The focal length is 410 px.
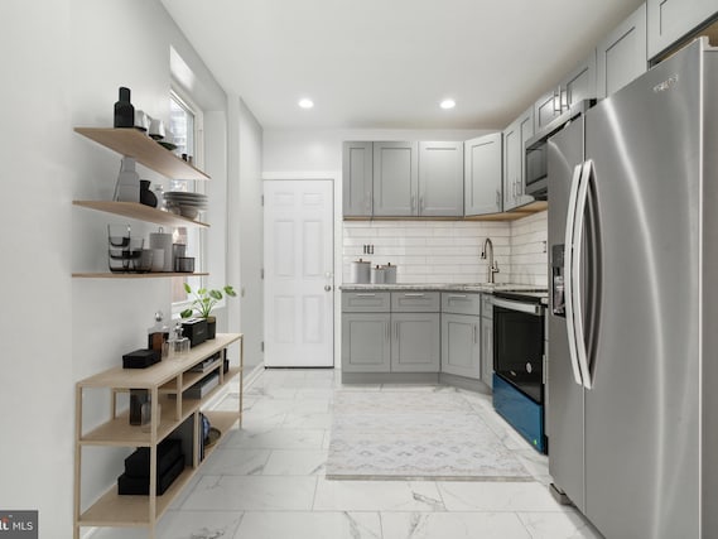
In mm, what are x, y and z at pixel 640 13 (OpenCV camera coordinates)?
(1415, -1290, 2100)

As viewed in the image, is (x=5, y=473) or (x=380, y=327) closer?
(x=5, y=473)

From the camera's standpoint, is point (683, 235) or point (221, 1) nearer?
point (683, 235)

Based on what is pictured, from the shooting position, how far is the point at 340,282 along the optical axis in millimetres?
4580

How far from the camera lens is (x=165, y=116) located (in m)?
2.45

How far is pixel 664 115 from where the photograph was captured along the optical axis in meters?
1.27

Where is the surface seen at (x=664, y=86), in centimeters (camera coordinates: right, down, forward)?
(93, -56, 127)

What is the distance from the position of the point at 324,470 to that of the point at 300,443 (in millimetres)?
387

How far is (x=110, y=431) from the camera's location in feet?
5.61

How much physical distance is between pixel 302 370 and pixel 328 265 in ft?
3.91

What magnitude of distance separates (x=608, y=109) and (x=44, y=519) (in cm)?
250

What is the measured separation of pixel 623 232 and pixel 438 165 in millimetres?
2955

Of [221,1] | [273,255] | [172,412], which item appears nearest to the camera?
[172,412]

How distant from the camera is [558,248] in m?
1.92

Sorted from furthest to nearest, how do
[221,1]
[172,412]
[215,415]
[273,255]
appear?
[273,255] > [215,415] > [221,1] > [172,412]

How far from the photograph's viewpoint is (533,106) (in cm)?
330

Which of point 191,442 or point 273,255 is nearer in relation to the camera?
point 191,442

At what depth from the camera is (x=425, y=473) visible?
225 centimetres

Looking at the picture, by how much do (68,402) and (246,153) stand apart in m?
2.86

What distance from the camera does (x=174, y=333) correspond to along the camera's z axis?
2.27 metres

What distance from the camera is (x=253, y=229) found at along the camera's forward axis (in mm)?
4179

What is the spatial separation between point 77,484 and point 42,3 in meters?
1.78

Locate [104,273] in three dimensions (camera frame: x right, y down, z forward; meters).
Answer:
(-1.06, 0.02, 1.70)
